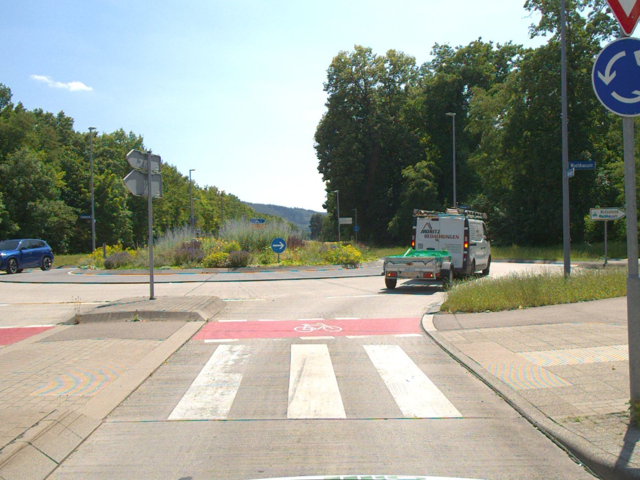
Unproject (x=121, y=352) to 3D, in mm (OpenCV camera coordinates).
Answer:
(-2548, 1370, 8375)

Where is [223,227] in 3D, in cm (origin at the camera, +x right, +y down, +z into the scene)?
(-463, -57, 3101)

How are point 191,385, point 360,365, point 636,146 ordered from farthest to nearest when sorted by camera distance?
point 636,146 → point 360,365 → point 191,385

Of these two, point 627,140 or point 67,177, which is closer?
point 627,140

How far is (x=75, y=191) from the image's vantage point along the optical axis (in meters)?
71.9

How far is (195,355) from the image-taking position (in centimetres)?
829

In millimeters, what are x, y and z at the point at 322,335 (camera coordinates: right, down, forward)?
(37, 1384, 9869)

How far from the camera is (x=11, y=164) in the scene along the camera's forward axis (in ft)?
192

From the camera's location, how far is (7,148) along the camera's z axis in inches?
2375

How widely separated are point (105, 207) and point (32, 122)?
39.9 ft

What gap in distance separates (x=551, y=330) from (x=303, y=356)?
3.94 metres

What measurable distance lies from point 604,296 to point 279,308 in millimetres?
7385

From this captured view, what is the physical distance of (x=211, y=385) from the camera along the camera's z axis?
263 inches

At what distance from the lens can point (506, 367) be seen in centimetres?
725

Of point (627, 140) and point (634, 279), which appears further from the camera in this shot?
point (627, 140)

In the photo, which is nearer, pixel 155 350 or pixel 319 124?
pixel 155 350

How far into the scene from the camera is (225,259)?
23976 mm

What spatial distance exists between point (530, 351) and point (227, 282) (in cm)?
1320

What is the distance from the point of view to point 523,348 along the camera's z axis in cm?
823

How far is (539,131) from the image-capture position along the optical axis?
5125 centimetres

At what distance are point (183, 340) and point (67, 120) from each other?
2915 inches

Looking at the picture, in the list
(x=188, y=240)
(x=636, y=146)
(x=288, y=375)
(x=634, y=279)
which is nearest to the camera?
(x=288, y=375)

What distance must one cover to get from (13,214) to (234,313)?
5253 centimetres
